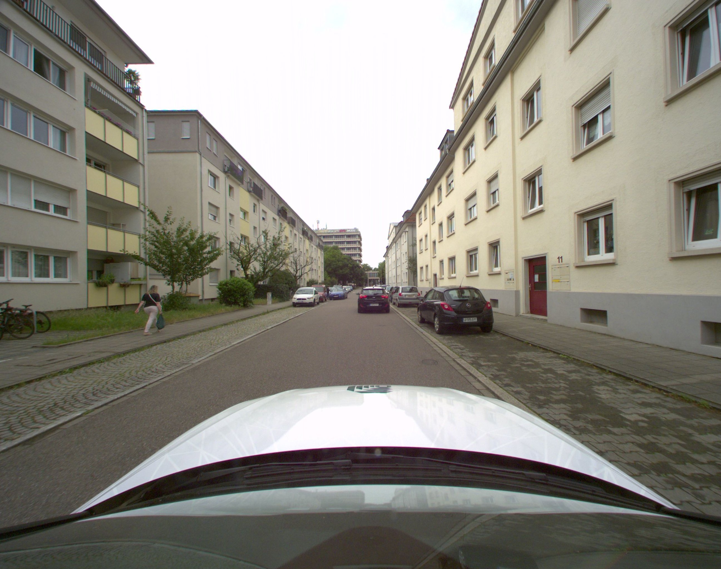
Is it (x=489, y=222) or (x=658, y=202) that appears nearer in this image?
(x=658, y=202)

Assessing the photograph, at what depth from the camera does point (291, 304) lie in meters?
22.7

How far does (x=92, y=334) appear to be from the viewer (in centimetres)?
810

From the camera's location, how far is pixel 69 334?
865cm

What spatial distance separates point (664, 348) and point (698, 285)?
52.4 inches

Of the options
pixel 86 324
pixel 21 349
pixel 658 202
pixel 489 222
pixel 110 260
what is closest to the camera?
pixel 658 202

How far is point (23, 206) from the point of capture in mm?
10575

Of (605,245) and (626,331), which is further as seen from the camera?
(605,245)

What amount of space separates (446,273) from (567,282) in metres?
12.9

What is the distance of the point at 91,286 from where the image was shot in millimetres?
12969

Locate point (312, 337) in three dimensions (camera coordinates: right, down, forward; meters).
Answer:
(-1.59, 1.61, 8.06)

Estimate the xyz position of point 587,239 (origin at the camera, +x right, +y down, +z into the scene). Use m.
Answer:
(6.31, -1.23, 7.67)

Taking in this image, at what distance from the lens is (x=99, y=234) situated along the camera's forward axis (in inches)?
528

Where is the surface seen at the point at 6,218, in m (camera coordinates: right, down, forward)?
(-13.09, -2.33, 9.84)

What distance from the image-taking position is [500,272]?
12.1 m

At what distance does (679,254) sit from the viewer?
5157 millimetres

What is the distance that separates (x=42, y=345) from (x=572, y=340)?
13426 millimetres

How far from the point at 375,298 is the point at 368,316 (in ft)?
3.51

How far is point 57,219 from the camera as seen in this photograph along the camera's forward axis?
451 inches

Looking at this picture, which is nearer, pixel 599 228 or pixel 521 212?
pixel 599 228

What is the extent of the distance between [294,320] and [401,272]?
3652 centimetres

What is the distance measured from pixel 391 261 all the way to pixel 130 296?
52.0m

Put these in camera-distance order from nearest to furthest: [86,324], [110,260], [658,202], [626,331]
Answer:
[658,202]
[626,331]
[86,324]
[110,260]
